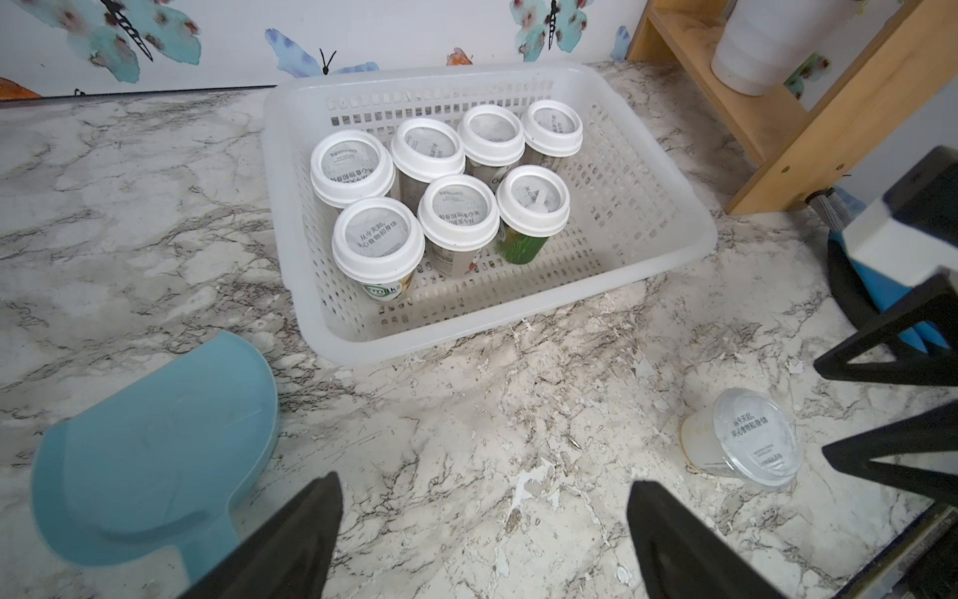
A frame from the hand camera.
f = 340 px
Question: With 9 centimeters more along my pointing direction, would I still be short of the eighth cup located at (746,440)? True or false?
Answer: true

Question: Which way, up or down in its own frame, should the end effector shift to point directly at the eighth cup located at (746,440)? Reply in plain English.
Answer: In the end effector's frame, the vertical direction toward the eighth cup located at (746,440) is down.

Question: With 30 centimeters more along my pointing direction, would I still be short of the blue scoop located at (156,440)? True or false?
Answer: false

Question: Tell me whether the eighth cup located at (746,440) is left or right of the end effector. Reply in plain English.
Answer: With the gripper as reference, the eighth cup located at (746,440) sits to the right.

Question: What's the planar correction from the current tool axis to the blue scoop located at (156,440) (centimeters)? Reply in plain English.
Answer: To line the gripper up with the blue scoop located at (156,440) in its own frame, it should move 24.6 centimeters to the left and 11.0 centimeters down.

